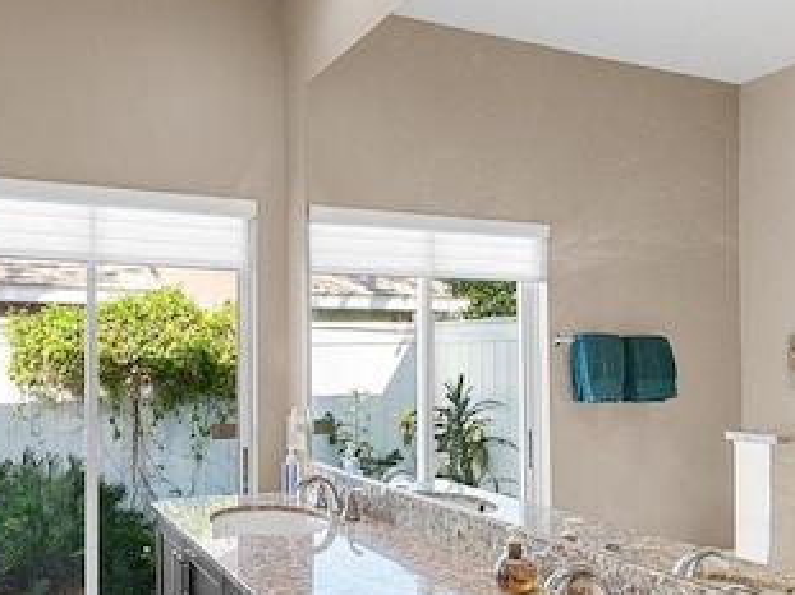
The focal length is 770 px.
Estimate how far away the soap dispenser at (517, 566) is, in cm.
172.4
